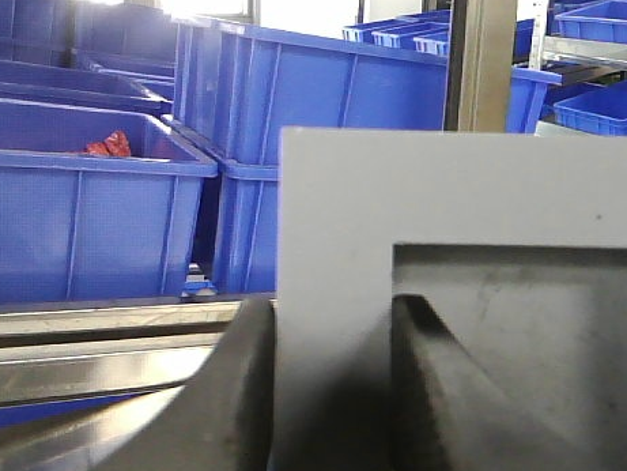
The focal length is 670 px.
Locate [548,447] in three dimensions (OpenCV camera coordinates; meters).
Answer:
(0.026, 0.024, 0.078)

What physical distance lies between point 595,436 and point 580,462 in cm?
5.1

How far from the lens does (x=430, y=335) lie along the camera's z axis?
0.104 metres

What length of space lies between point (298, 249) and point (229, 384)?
26mm

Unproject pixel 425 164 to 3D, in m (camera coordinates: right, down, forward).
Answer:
(0.018, -0.011, 0.107)

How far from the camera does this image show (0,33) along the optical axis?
1489 millimetres

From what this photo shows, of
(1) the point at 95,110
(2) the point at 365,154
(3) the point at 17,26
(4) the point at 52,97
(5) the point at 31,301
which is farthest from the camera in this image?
(3) the point at 17,26

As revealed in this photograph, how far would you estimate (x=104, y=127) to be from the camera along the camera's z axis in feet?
3.350

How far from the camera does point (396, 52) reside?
2.632ft

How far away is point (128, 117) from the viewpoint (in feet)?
3.372

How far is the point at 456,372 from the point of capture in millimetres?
94

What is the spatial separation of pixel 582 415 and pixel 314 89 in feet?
2.297

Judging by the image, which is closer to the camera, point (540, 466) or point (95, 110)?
point (540, 466)

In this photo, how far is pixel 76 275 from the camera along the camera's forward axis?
0.738 metres

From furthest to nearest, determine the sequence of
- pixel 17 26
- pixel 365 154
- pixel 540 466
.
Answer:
pixel 17 26 > pixel 365 154 > pixel 540 466

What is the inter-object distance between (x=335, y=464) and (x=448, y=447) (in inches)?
1.24

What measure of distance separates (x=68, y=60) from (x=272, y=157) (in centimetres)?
100.6

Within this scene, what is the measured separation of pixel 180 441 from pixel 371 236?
4.5 cm

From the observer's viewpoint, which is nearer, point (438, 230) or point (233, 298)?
point (438, 230)

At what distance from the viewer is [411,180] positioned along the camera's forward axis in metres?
0.106

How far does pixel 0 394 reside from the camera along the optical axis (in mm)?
664

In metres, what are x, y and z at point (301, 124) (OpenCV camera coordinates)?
(-0.015, -0.133, 0.798)

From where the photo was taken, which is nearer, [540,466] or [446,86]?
[540,466]
